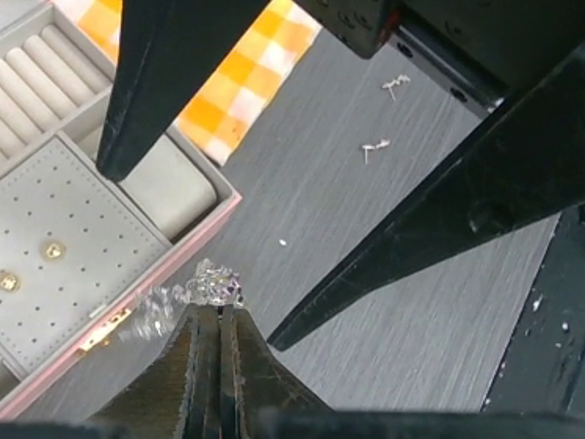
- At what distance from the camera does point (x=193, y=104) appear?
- Its depth is about 45.8 cm.
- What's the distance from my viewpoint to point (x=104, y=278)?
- It's about 33.4 cm away.
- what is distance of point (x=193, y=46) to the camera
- Roughly 16.7 cm.
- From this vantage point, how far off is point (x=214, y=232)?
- I'd say 41.7 cm.
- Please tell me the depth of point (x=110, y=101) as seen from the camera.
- Around 16.6 cm.
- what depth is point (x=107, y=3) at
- It's about 46.5 cm away.
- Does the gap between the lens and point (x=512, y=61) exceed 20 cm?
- No
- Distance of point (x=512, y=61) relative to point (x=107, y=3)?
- 40.8 cm
